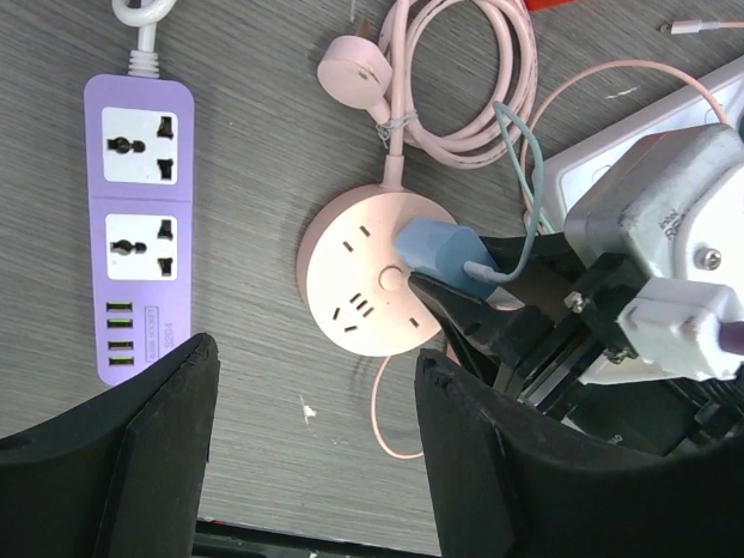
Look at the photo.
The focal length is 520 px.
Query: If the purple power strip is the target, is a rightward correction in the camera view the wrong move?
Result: Yes.
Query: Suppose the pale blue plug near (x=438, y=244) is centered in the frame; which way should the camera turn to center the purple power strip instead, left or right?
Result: Left.
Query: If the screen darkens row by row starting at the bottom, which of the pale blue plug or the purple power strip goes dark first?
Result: The pale blue plug.
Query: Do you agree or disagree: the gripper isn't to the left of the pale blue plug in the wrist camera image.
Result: Disagree.
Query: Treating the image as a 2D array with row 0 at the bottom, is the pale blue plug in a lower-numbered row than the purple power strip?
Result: Yes.
